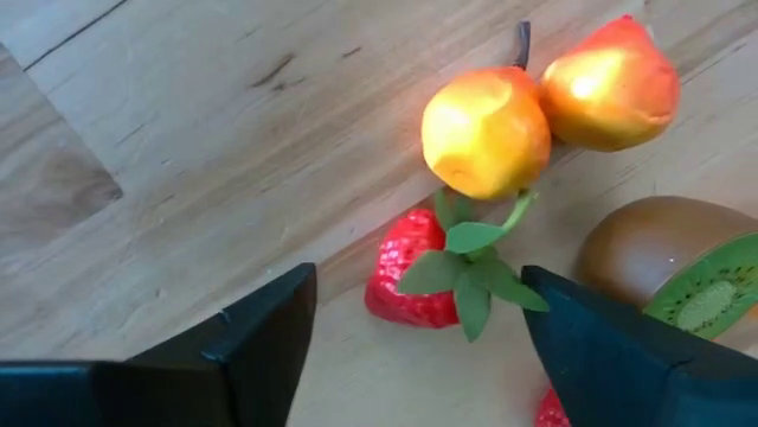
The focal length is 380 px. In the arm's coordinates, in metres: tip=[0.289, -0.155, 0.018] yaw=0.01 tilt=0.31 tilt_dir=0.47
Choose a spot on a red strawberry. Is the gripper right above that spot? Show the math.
Red strawberry: pixel (409, 285)
Where the gripper would land: (416, 283)
Offset right in the image ≈ -0.007 m
Offset up in the image ≈ 0.005 m
Image right, in the arm's axes = (cos(yaw), sin(yaw)) = (cos(0.01), sin(0.01)) = (1.000, 0.010)
Image up, in the arm's axes = (-sin(yaw), cos(yaw)) = (-0.010, 1.000)
Move = offset right × image right + offset up × image up = -0.007 × (1.000, 0.010) + 0.005 × (-0.010, 1.000) = (-0.007, 0.005) m
New position = tip + move = (0.289, -0.155) + (-0.007, 0.005) = (0.282, -0.150) m
Distance to move = √((-0.007)² + 0.005²) = 0.009 m
Lined up (within 0.02 m)? 0.009 < 0.02, so yes
